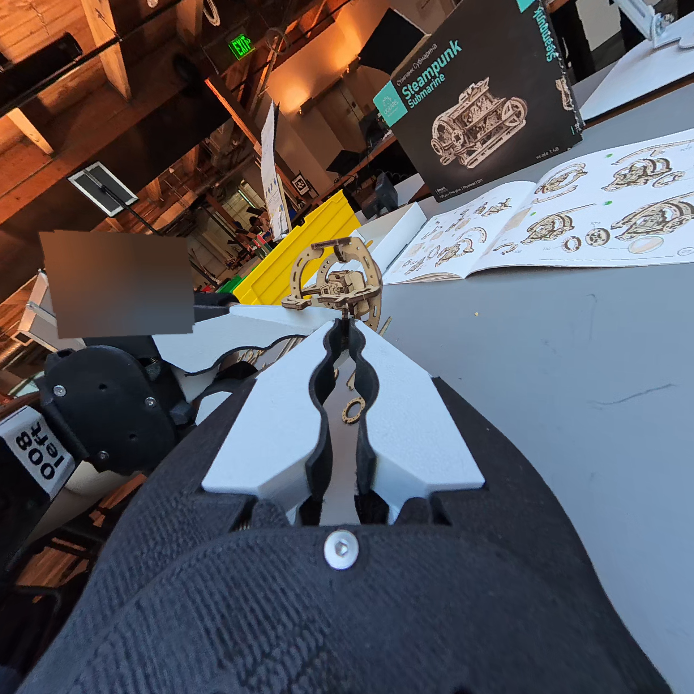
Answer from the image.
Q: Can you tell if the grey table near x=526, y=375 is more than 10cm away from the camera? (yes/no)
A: Yes.
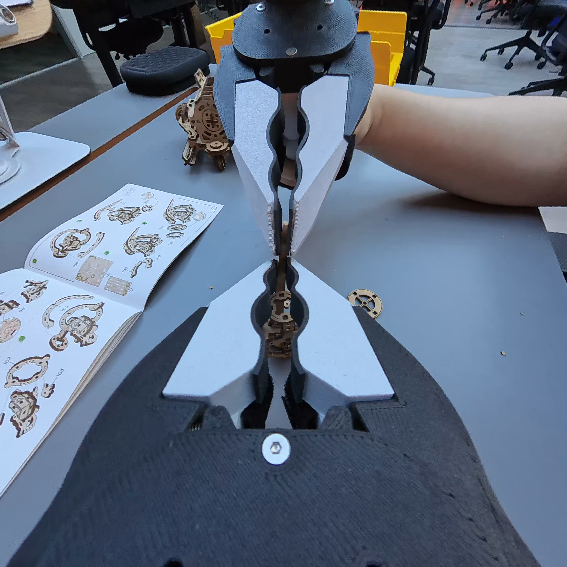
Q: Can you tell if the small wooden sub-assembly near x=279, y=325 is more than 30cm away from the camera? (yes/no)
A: No.
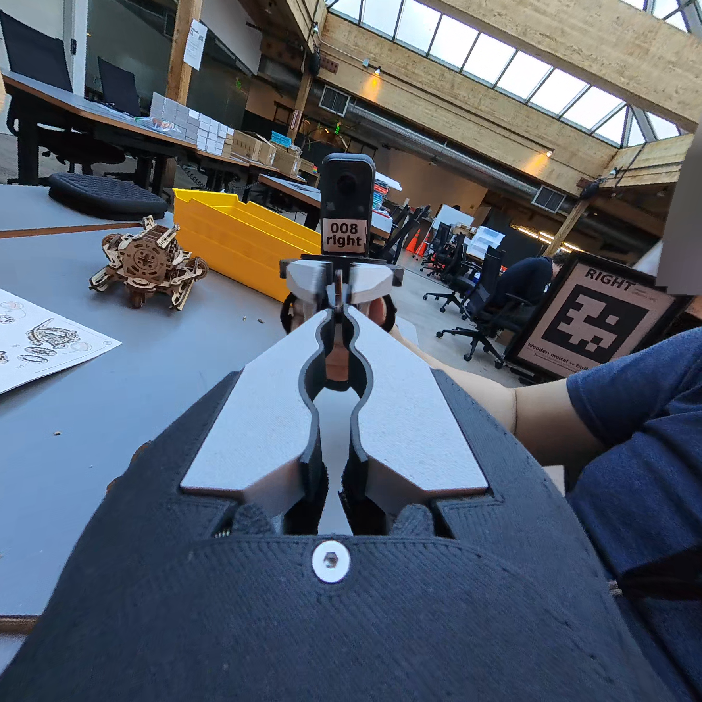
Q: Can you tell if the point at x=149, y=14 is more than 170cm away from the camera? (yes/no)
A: Yes.
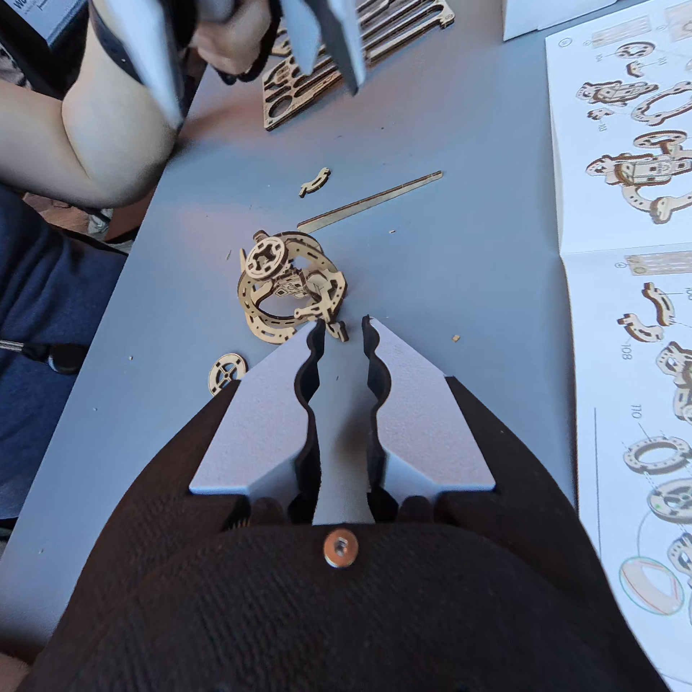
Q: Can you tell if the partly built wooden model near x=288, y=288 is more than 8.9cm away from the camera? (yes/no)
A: Yes.
